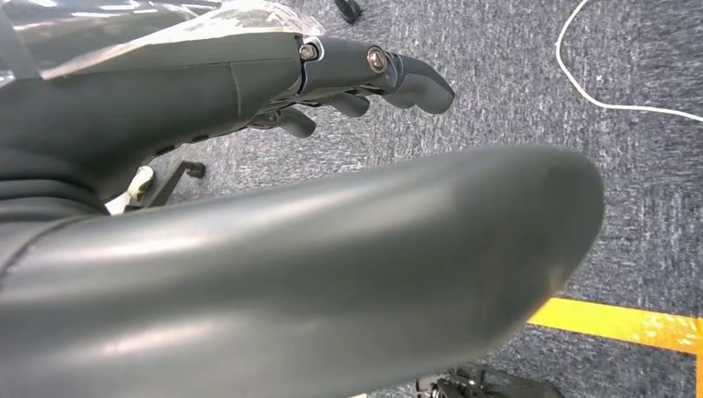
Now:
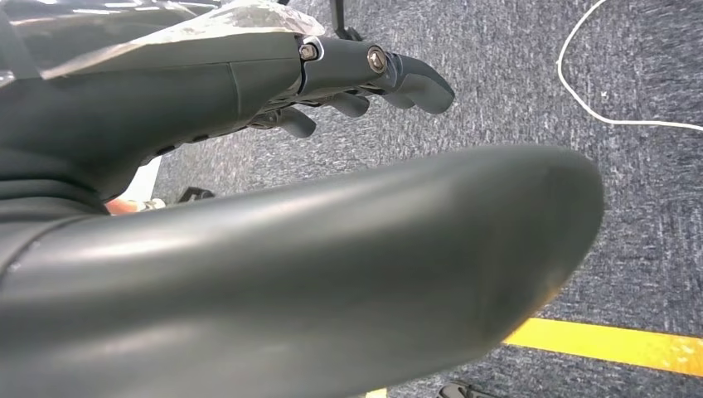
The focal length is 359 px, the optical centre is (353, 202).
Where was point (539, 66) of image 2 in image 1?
[538, 47]
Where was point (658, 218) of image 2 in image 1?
[641, 201]
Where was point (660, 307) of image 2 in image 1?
[635, 284]
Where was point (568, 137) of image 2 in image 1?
[561, 119]
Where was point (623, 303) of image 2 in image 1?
[601, 280]
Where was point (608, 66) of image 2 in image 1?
[606, 50]
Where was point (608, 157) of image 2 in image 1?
[598, 141]
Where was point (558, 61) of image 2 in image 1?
[557, 43]
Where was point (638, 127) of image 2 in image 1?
[630, 112]
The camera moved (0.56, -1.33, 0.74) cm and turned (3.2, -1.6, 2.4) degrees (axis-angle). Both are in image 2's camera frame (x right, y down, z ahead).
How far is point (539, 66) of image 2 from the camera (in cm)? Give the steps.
Match in image 1: (538, 47)
Lens distortion: small
With the camera's turn undone = (538, 47) rotated by (-3.2, 1.6, -2.4) degrees = (540, 61)
Disparity in y = 61 - 66 = -5 px, too small to triangulate
Estimated depth: about 64.3 cm
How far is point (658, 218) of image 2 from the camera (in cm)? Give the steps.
Match in image 1: (641, 201)
Lens distortion: small
With the camera's turn undone = (641, 201) rotated by (-3.2, 1.6, -2.4) degrees = (658, 209)
Disparity in y = 209 - 218 = -9 px, too small to triangulate
Estimated depth: about 48.9 cm
